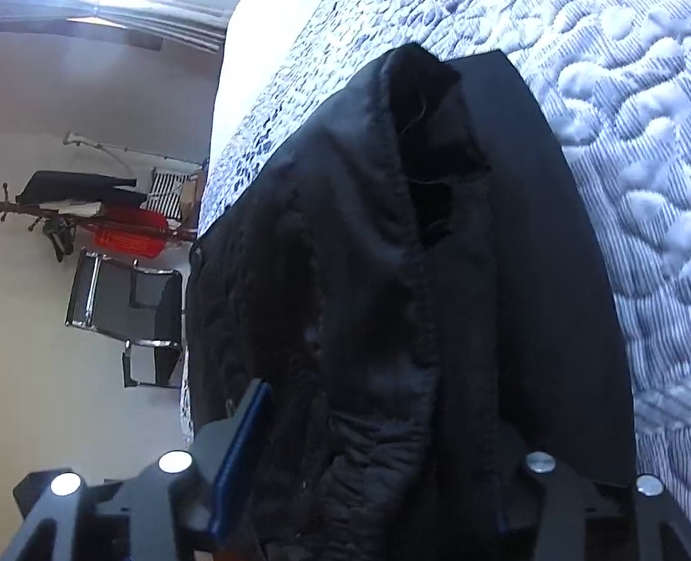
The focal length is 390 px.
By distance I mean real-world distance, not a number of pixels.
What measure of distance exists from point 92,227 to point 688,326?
2.52m

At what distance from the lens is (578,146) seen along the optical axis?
13.4 cm

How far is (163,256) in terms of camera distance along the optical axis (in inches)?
93.36

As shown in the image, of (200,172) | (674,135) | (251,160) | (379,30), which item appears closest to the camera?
(674,135)

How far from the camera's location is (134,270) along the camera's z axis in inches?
75.01

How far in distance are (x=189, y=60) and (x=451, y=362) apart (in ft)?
8.50

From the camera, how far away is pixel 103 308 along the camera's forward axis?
160.5 centimetres

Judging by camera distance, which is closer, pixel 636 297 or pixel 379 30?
pixel 636 297

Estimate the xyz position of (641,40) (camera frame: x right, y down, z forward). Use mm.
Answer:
(117, -98, 100)

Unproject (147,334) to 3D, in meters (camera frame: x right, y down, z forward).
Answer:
(-1.099, 0.291, 1.953)

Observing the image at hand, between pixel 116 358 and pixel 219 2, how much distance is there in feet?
7.06

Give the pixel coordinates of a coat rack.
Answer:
(17, 209)

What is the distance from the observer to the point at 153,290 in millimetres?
2057

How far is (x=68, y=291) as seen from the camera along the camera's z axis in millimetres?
1982

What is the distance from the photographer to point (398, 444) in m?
0.10

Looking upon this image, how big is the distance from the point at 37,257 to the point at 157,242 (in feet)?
2.77

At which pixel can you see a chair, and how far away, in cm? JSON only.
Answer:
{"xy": [127, 308], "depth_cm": 191.3}

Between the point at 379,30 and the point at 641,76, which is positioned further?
the point at 379,30

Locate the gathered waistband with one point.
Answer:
(356, 256)

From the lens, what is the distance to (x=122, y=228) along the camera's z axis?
207.1 cm
